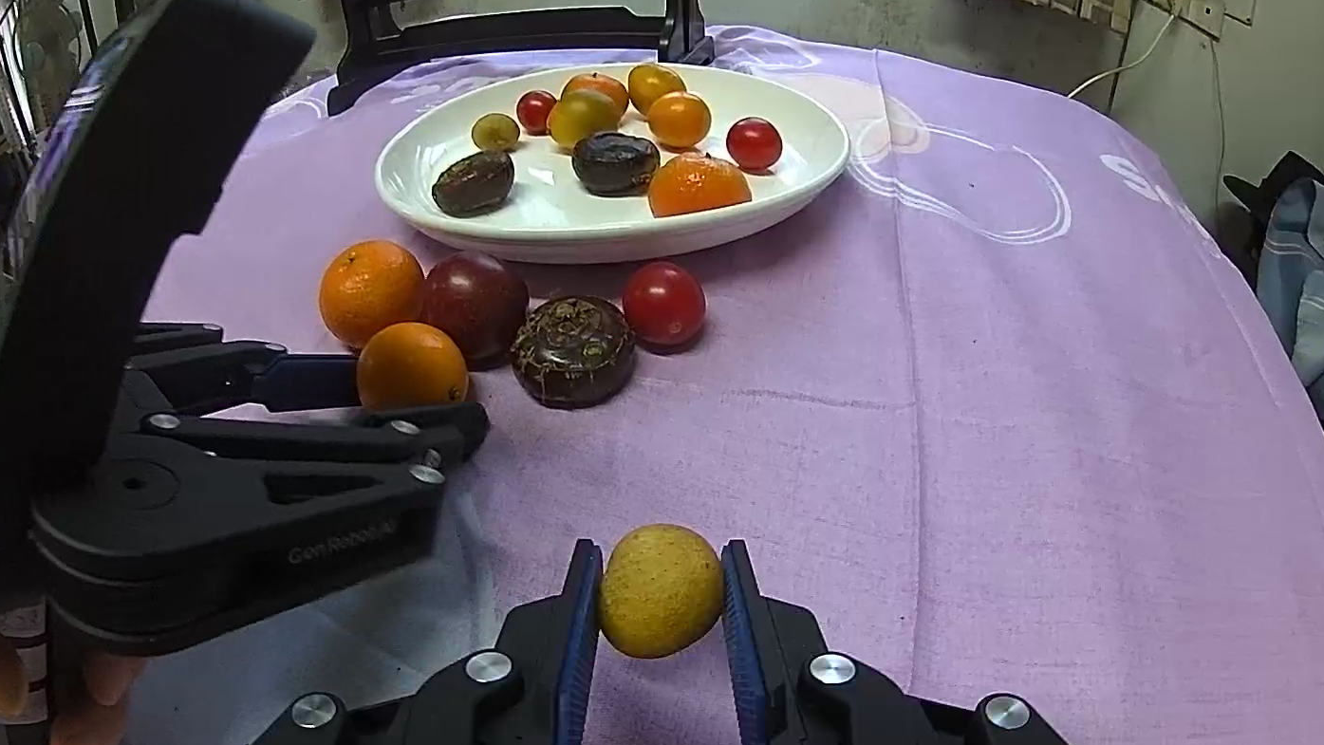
Prompt: What gripper opening do I need for the red tomato at x=661, y=296?
Options: 5.9 centimeters | 1.4 centimeters | 2.9 centimeters | 11.9 centimeters
Response: 2.9 centimeters

Prompt: What is the distance between the camera and the dark wrinkled fruit at x=476, y=185?
Options: 111.0 centimeters | 53.6 centimeters | 25.9 centimeters
Response: 25.9 centimeters

Prompt: How far do you reckon the small yellow fruit at x=661, y=587 is from the dark wrinkled fruit at x=476, y=185?
Options: 38.8 centimeters | 65.9 centimeters | 22.8 centimeters | 112.0 centimeters
Response: 22.8 centimeters

